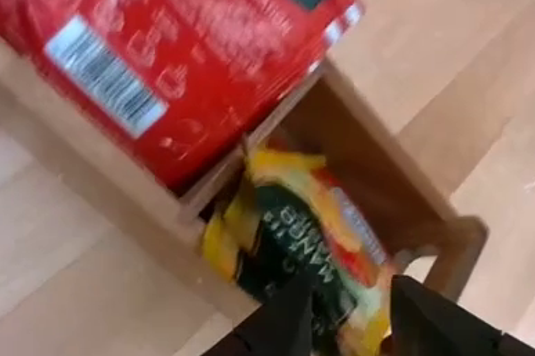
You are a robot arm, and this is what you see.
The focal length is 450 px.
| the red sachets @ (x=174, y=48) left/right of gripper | Left. |
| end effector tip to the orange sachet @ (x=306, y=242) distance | 2.5 cm. |
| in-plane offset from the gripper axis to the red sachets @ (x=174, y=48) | Left by 4.4 cm, up by 5.7 cm. |
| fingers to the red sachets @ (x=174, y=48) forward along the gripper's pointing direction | 3.0 cm. |
